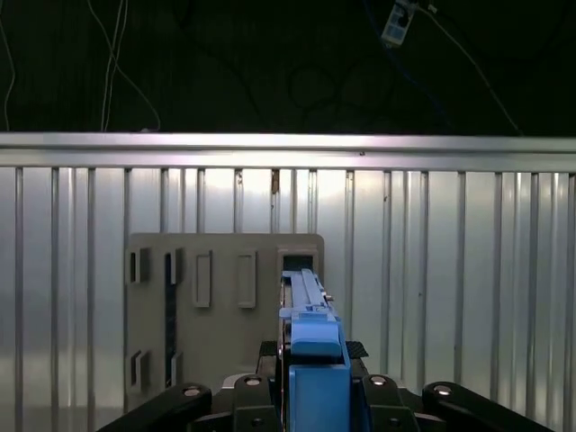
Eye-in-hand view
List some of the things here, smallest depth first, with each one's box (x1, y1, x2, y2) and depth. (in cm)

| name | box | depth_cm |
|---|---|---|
| gray plastic board | [125, 234, 324, 409] | 37.6 |
| white power strip | [381, 0, 418, 48] | 119.3 |

